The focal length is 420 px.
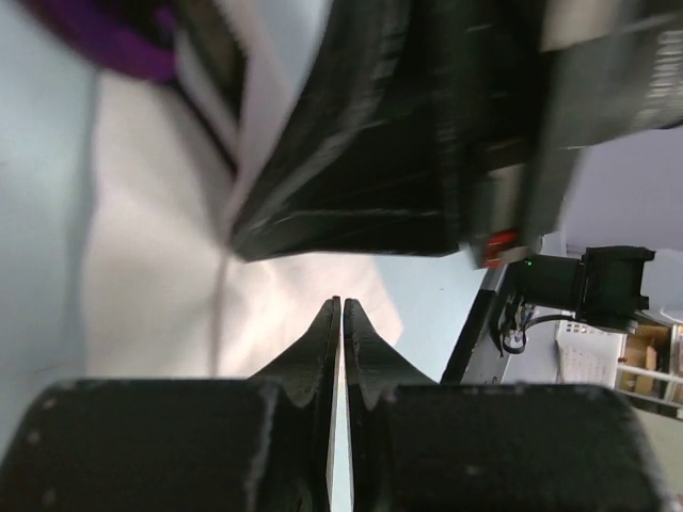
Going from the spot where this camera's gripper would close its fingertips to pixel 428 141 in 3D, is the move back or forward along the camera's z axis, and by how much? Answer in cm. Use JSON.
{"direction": "back", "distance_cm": 3.3}

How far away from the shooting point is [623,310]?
0.405 m

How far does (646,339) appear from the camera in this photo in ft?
12.137

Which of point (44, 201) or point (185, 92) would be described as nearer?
point (44, 201)

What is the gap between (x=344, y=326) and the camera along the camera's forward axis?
115 mm

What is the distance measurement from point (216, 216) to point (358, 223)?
5.2 centimetres

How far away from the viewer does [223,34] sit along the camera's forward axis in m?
0.142

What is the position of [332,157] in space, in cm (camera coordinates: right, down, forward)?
(-0.3, -2.7, 10.9)

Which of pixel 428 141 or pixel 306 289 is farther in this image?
pixel 306 289

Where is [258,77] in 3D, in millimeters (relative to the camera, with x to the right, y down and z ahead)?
(-33, -69, 157)

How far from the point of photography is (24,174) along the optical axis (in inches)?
4.11

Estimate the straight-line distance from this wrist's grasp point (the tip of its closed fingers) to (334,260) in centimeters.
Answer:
6.2

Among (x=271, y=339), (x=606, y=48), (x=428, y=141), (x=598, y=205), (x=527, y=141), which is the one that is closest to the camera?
(x=606, y=48)

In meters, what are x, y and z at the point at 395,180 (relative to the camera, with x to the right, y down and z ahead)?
(0.015, -0.024, 0.127)

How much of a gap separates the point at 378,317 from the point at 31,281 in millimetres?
180

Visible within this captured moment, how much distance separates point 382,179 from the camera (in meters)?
0.127

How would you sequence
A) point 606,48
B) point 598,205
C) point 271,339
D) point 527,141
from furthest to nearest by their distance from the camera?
point 598,205 → point 271,339 → point 527,141 → point 606,48

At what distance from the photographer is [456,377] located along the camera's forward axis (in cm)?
39.0

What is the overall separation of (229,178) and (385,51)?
0.295 feet

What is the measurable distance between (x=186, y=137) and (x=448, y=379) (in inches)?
12.82

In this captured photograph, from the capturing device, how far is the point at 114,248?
12.3 cm

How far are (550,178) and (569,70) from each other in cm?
2.9

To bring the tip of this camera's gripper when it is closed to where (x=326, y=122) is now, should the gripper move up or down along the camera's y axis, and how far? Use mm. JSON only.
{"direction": "up", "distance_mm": 52}

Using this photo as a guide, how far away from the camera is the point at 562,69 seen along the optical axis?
0.229 feet

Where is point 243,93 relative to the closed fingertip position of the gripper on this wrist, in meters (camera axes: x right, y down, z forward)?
(-0.036, -0.079, 0.004)

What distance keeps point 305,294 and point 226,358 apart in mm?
49

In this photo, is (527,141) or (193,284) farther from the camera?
(193,284)
